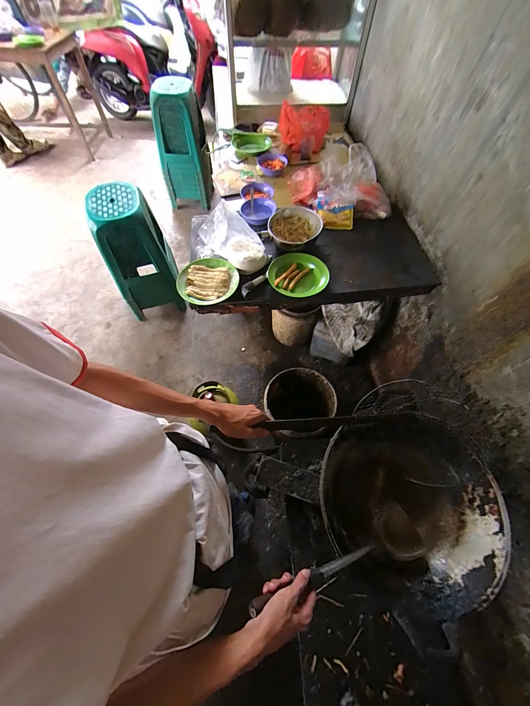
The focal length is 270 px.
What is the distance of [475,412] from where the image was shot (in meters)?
0.857

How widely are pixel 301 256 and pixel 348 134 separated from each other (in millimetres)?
1243

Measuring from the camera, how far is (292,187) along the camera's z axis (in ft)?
4.206

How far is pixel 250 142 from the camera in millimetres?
1507

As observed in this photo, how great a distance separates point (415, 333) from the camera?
3.743ft

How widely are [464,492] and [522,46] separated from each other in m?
1.098

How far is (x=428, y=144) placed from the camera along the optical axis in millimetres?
1002

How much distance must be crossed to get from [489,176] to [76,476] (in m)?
1.149

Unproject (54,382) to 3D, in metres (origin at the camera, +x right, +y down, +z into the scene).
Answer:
(-0.214, 0.030, 0.273)

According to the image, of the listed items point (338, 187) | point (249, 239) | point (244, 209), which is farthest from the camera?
point (244, 209)

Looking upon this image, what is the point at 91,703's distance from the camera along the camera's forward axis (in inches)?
7.91

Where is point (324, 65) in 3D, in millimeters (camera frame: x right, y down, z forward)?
(392, -1881, 1757)

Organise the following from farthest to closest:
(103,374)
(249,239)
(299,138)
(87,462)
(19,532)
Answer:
(299,138) → (249,239) → (103,374) → (87,462) → (19,532)

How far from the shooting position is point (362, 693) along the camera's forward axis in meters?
0.664

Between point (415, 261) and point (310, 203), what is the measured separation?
0.522 m

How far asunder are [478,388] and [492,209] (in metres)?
0.530

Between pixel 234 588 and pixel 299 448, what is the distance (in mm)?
728

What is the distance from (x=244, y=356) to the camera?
68.19 inches

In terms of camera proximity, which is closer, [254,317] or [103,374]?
[103,374]

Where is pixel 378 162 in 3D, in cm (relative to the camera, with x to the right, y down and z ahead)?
(55.5, -92.8, 130.9)

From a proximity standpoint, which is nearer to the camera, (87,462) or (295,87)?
(87,462)

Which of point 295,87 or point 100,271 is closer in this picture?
point 295,87

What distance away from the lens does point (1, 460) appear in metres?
0.185
